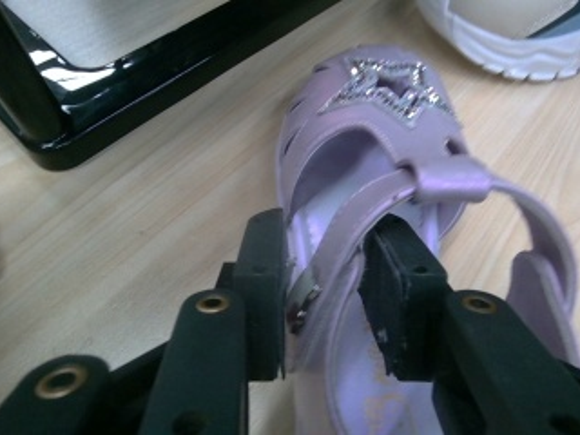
Estimate the distance from the camera to the point at (145, 216). (Unit: m) Round it. 0.16
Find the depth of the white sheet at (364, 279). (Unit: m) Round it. No white sheet in view
How far off is the purple sandal at (396, 182) from whoever took this picture? (Unit: m) Round it. 0.09
